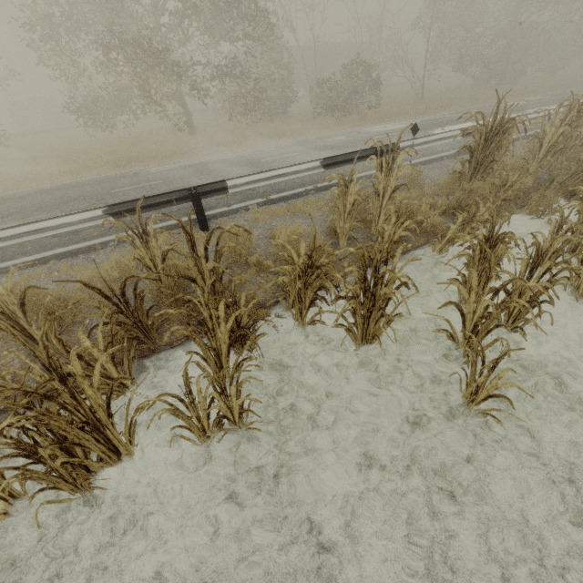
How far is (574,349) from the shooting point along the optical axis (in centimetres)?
392

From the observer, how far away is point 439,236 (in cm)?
547

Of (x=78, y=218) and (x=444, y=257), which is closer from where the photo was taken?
(x=444, y=257)

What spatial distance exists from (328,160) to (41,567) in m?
8.14

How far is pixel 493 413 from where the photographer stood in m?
3.30

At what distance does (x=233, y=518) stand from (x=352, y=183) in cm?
454

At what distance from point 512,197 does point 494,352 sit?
4.10m

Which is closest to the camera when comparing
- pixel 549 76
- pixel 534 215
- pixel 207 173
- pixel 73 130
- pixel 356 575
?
pixel 356 575

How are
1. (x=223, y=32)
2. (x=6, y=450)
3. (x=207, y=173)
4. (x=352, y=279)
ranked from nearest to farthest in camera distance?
(x=6, y=450)
(x=352, y=279)
(x=207, y=173)
(x=223, y=32)

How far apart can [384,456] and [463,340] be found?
1.70m

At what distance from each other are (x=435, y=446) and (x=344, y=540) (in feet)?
4.27

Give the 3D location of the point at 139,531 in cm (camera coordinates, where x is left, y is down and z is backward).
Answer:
(138, 218, -265)

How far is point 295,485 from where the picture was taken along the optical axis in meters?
2.87

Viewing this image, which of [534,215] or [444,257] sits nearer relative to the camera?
[444,257]

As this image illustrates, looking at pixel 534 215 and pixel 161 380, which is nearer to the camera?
pixel 161 380

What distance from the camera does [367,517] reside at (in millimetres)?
2617

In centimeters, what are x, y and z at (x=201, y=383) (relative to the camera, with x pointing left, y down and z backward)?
(120, 122, -388)

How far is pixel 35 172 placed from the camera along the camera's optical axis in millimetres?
13578

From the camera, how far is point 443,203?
6281 millimetres

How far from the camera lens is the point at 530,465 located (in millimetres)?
2859

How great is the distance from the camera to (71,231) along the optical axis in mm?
6793

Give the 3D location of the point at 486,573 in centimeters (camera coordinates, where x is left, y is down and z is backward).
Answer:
(-153, 220, -228)
